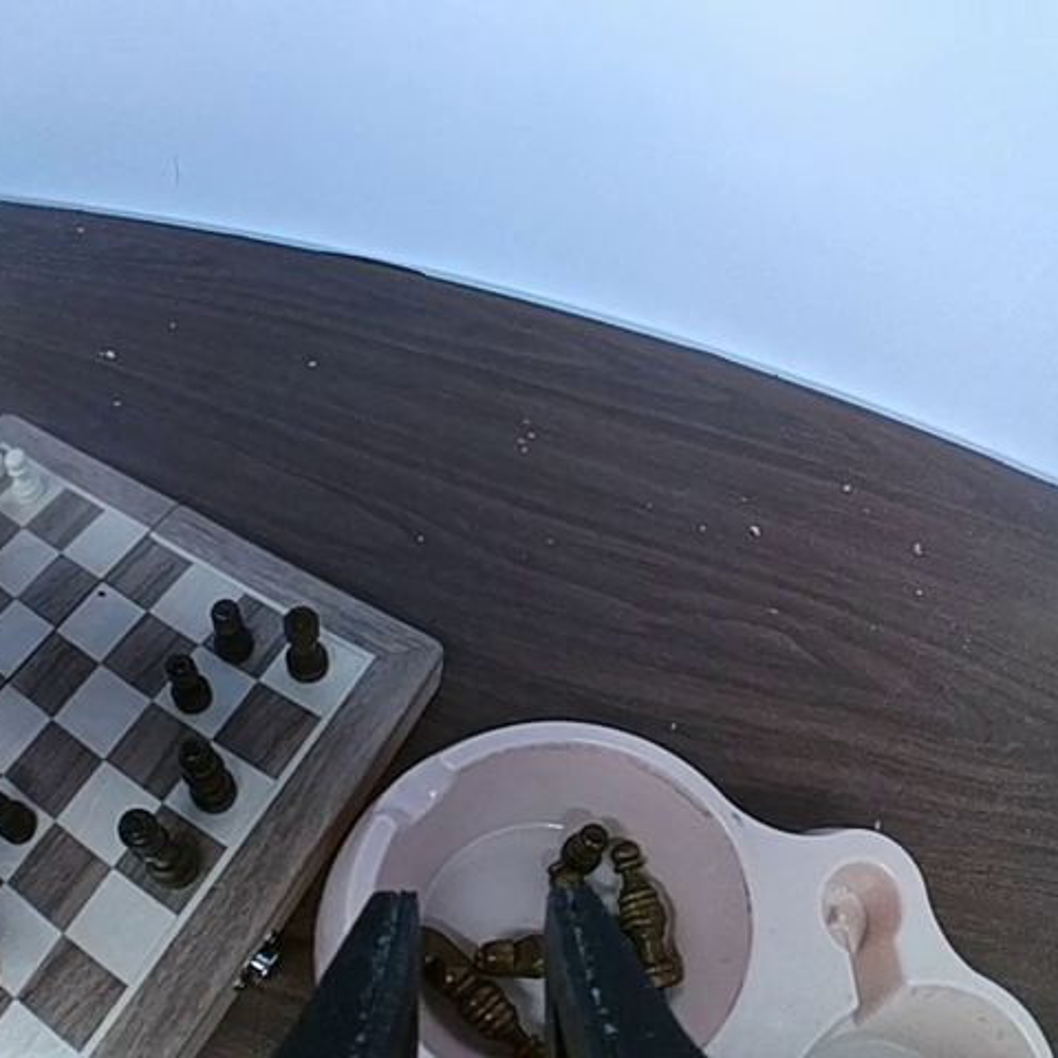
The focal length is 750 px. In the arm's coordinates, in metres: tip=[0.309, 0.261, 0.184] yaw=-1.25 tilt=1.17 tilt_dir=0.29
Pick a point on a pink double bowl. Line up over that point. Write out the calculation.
Pink double bowl: at (816, 948)
Where the gripper would land: (450, 1023)
Offset right in the image ≈ 0.117 m
Offset up in the image ≈ 0.011 m
Image right, in the arm's axes = (cos(yaw), sin(yaw)) = (cos(-1.25), sin(-1.25)) = (0.315, -0.949)
Image up, in the arm's axes = (-sin(yaw), cos(yaw)) = (0.949, 0.315)
Move = offset right · image right + offset up · image up = 0.117 · (0.315, -0.949) + 0.011 · (0.949, 0.315) = (0.047, -0.108) m
Target = tip + move = (0.309, 0.261) + (0.047, -0.108) = (0.356, 0.153) m
Distance to move = √(0.047² + (-0.108)²) = 0.118 m
Lined up already (within 0.02 m)? 0.118 ≥ 0.02, so no
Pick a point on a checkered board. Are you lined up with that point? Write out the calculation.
Checkered board: at (23, 688)
Where the gripper would land: (450, 1023)
Offset right in the image ≈ -0.174 m
Offset up in the image ≈ 0.106 m
Image right, in the arm's axes = (cos(yaw), sin(yaw)) = (cos(-1.25), sin(-1.25)) = (0.315, -0.949)
Image up, in the arm's axes = (-sin(yaw), cos(yaw)) = (0.949, 0.315)
Move = offset right · image right + offset up · image up = -0.174 · (0.315, -0.949) + 0.106 · (0.949, 0.315) = (0.046, 0.199) m
Target = tip + move = (0.309, 0.261) + (0.046, 0.199) = (0.355, 0.460) m
Distance to move = √(0.046² + 0.199²) = 0.204 m
Lined up (within 0.02 m)? 0.204 ≥ 0.02, so no
